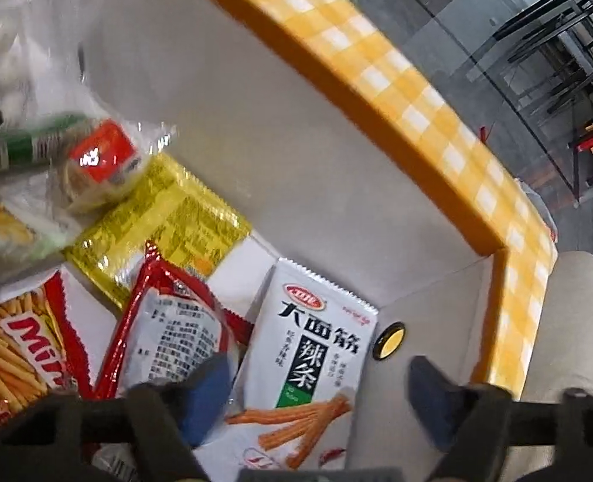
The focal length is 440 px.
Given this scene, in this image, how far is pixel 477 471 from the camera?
0.058 m

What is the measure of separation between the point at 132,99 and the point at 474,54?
211.9 centimetres

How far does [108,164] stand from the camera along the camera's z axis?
17.2cm

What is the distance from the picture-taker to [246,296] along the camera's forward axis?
22.5 cm

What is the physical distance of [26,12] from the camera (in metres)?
0.190

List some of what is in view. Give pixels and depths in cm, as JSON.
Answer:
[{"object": "red-edged packet", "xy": [174, 328], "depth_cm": 15.3}, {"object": "yellow packet", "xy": [162, 222], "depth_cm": 20.4}, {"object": "small red-labelled pack", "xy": [101, 155], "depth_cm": 17.1}, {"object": "white spicy-strip packet", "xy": [310, 350], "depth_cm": 19.3}]

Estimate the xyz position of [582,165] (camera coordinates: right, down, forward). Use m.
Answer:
(1.669, -0.463, 2.161)

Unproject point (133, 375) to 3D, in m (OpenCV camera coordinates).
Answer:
(-0.057, 0.046, 0.141)

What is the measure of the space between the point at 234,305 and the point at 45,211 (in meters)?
0.103

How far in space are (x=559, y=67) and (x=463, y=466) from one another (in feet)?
12.054

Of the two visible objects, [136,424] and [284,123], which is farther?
[284,123]

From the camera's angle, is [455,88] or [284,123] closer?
[284,123]

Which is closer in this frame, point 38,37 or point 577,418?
point 577,418

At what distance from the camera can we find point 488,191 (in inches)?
16.80

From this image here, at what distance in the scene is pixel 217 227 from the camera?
0.220 meters

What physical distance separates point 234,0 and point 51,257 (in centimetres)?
12.8

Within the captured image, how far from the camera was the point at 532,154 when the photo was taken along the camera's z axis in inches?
69.13

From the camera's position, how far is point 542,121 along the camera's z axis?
2067 mm
